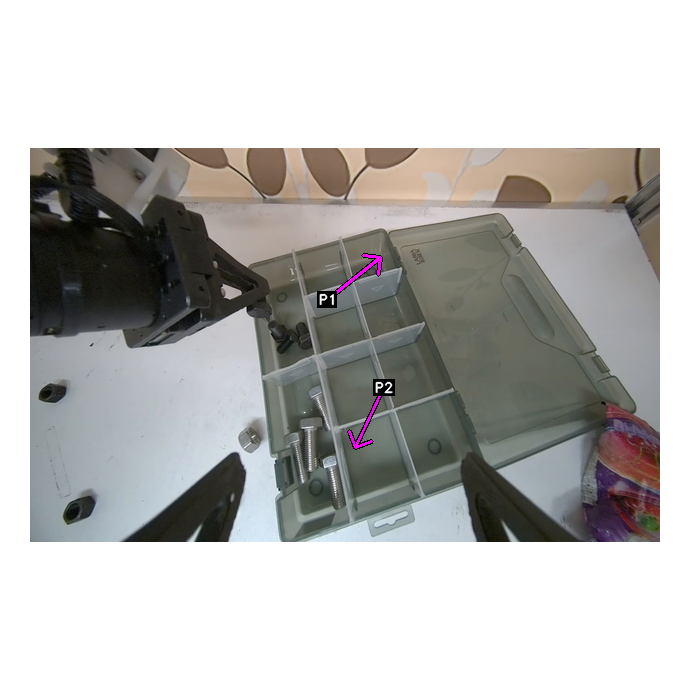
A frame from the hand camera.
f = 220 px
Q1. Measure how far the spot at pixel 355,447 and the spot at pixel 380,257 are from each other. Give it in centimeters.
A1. 25.8 centimeters

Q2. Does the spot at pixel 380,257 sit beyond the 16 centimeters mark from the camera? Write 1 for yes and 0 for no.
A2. 1

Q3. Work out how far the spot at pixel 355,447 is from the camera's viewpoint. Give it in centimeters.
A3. 25.8 centimeters

